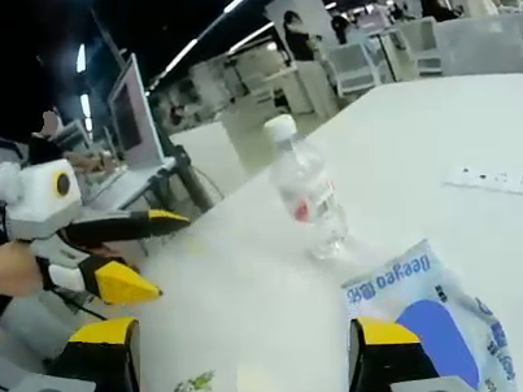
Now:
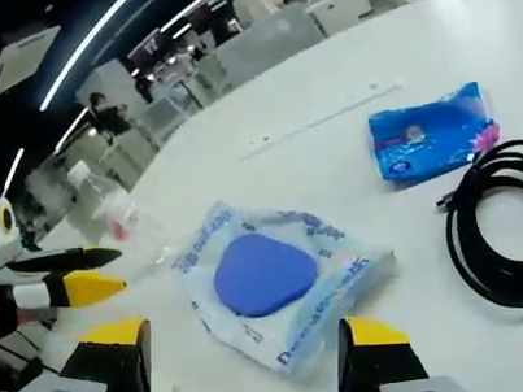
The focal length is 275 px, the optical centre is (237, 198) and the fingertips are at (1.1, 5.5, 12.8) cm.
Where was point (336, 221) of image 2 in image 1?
[515, 356]
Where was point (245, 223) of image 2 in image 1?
[440, 287]
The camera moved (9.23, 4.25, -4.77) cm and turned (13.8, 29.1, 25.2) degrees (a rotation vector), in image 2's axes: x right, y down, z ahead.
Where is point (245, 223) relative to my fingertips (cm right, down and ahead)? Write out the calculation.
In image 1: (440, 287)
Lens distortion: too large to triangulate
Depth by eye ~ 28.8 cm
Right of the camera = (x - centre x) * depth / focal length = (245 - 237) * 28.8 / 275 = 0.8 cm
Down from the camera = (y - centre y) * depth / focal length = (223 - 198) * 28.8 / 275 = 2.6 cm
From the fingertips = (right, down, depth) - fingertips = (0.8, 2.6, 28.8) - (1.1, 5.5, 12.8) = (-0.3, -2.9, 16.0) cm
Would the fingertips close on that exact spot? no
